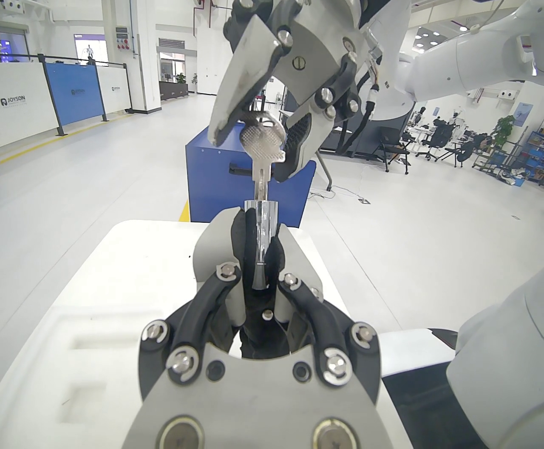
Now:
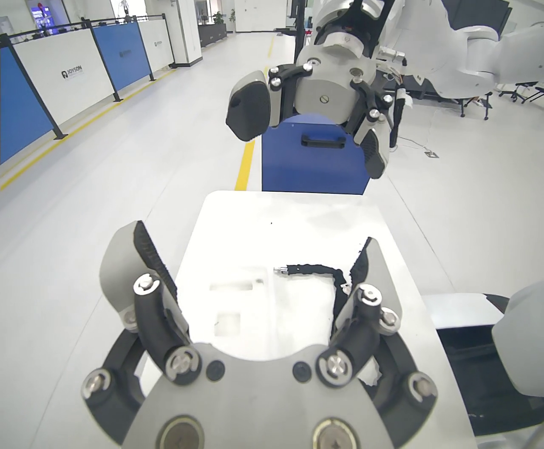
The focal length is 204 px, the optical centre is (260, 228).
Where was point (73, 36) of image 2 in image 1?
[22, 67]
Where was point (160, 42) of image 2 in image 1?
[117, 87]
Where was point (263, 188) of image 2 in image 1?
[191, 220]
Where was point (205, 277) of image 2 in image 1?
[70, 328]
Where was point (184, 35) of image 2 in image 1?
[143, 86]
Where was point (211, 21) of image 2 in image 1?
[175, 80]
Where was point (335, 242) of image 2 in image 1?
hidden
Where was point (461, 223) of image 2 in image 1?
[396, 260]
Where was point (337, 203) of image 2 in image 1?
hidden
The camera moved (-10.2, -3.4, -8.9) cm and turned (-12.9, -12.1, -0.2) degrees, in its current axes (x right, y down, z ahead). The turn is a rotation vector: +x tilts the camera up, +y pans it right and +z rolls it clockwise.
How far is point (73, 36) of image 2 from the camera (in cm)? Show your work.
Same point in image 1: (22, 67)
Lens distortion: too large to triangulate
Estimated depth ≈ 248.4 cm
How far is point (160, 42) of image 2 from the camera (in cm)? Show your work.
Same point in image 1: (117, 87)
Lens distortion: too large to triangulate
Estimated depth ≈ 433.2 cm
